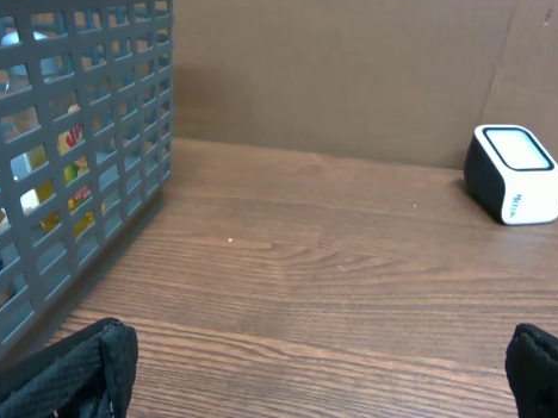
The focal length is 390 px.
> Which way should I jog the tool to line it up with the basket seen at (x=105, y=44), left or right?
Left
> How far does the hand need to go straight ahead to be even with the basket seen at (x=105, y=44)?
Approx. 21.4 cm
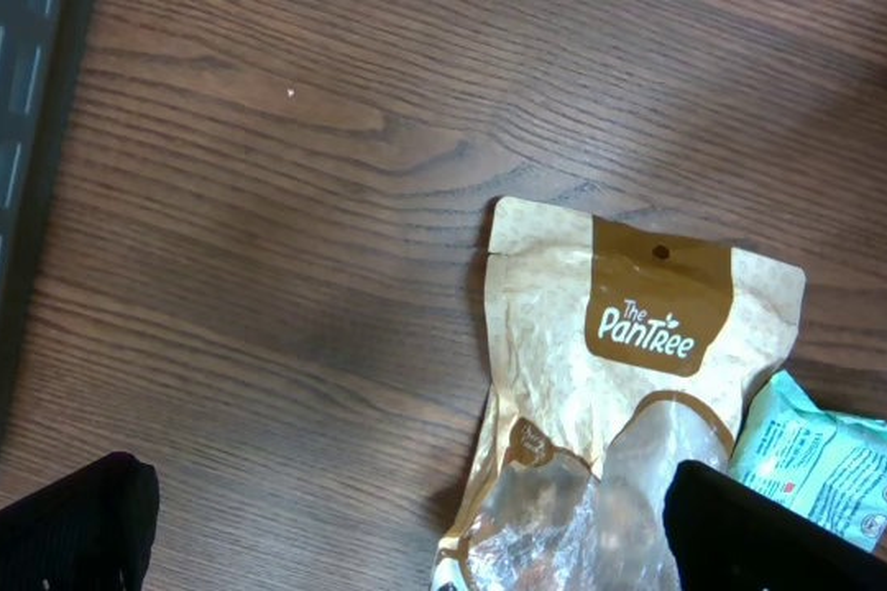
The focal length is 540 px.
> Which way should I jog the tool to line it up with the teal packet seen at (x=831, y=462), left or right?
Right
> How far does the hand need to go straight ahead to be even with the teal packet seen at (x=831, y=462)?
Approx. 11.2 cm
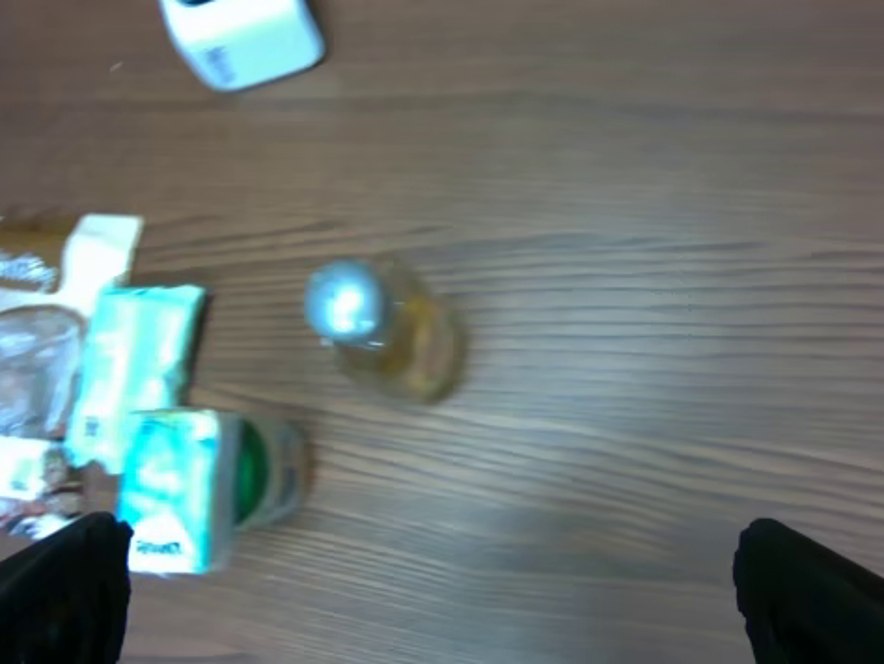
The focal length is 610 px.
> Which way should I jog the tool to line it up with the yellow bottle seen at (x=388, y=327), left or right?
Left
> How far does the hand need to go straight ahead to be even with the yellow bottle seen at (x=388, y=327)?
Approx. 15.2 cm
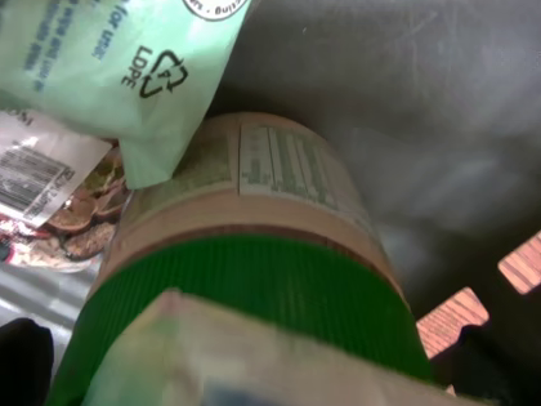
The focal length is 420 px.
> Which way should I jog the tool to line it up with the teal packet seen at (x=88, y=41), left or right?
Left
